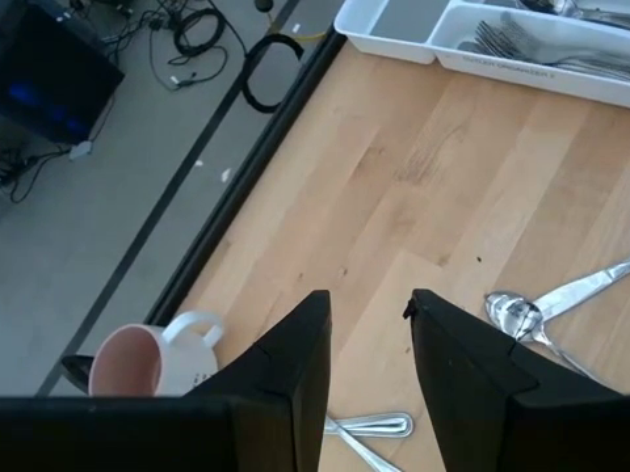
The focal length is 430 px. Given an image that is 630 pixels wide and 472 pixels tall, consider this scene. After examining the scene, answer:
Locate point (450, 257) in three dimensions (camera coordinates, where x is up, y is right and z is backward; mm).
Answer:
(-20, 128, -395)

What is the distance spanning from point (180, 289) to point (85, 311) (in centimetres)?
165.2

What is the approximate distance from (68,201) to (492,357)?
8.270ft

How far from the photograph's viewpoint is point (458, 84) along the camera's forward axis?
451 mm

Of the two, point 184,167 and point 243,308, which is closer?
point 243,308

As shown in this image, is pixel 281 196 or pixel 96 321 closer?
pixel 281 196

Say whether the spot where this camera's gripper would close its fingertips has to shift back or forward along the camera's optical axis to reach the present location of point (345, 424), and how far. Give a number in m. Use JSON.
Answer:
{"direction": "forward", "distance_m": 0.277}

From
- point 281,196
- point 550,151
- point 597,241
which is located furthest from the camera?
point 281,196

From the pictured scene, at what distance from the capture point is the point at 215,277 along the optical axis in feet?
1.670

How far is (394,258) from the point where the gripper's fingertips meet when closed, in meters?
0.317

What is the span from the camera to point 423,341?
0.304 feet

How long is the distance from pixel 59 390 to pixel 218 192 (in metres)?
1.086

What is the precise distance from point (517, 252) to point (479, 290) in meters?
0.048

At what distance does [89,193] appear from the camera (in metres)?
2.161

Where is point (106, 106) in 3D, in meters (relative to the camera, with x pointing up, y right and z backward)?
(0.703, -1.129, -2.344)

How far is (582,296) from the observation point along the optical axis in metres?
0.336

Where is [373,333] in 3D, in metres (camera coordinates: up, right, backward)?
(-0.094, 0.056, -0.405)

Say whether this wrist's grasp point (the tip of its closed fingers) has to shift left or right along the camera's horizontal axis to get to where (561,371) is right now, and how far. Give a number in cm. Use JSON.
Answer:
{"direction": "right", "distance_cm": 2.4}

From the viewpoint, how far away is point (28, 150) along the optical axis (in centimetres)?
256.9

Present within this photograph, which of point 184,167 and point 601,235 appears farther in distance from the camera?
point 184,167

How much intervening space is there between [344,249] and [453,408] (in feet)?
1.213

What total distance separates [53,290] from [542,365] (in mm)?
2380

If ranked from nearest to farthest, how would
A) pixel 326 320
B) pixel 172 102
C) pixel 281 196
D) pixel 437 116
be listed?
pixel 326 320, pixel 437 116, pixel 281 196, pixel 172 102

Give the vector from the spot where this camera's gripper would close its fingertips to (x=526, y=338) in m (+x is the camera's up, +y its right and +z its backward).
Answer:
(-0.065, 0.162, -0.235)

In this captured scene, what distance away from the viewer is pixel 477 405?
6.9 cm

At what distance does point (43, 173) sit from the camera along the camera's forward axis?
2.416 m

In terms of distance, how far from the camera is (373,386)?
389mm
